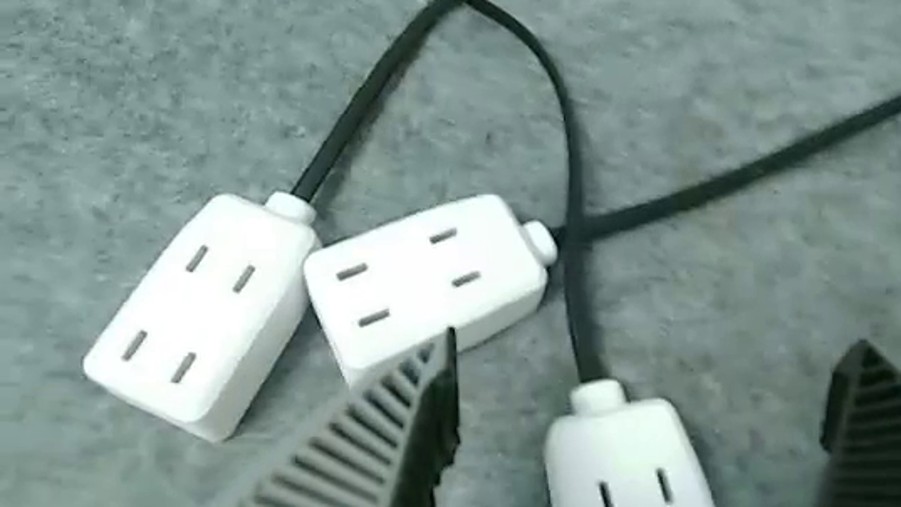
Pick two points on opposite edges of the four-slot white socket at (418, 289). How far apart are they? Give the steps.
True span ~ 5.7 cm
Opposite edges: (322, 325), (552, 240)
Span in the image = sqrt((552 - 322)**2 + (325 - 240)**2) = 245 px
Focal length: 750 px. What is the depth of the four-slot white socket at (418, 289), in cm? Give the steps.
Depth = focal length * true span / span in the image = 750 * 5.7 / 245 = 17.4 cm
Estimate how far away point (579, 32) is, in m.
0.227
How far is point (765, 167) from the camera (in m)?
0.202
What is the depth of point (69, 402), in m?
0.170
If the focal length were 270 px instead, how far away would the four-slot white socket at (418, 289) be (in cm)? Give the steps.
Depth = focal length * true span / span in the image = 270 * 5.7 / 245 = 6.3 cm
